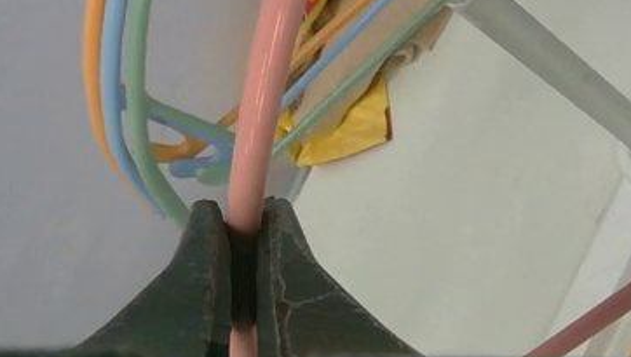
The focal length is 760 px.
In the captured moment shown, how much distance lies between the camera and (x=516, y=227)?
0.625 metres

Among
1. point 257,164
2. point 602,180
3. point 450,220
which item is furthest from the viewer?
point 450,220

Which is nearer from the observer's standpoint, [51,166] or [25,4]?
[25,4]

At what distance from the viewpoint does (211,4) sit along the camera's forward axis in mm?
793

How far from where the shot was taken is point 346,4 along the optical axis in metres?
0.784

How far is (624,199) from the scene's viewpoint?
1.802 feet

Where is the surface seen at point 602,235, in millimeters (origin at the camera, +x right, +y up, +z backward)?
(201, -39, -554)

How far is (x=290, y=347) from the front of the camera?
0.261 feet

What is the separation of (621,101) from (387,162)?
29.4cm

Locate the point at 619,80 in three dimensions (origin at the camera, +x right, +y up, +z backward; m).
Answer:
(0.235, 0.077, -0.602)

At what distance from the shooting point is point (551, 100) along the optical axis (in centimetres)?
64.1

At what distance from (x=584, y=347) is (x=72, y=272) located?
500 mm

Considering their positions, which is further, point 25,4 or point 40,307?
point 40,307

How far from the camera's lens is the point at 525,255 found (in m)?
0.612

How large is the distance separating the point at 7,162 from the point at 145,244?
183 millimetres

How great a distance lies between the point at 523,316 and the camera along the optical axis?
596mm

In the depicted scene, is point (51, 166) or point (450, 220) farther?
point (51, 166)

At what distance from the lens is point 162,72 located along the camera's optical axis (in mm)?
782

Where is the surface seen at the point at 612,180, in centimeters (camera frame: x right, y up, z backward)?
(22.0, 0.0, -58.1)

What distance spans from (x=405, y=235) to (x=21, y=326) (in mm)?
402

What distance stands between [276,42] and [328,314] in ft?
0.143

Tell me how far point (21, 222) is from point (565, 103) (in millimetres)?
517

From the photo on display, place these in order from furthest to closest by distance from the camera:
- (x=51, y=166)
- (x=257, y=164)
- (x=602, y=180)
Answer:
(x=51, y=166), (x=602, y=180), (x=257, y=164)
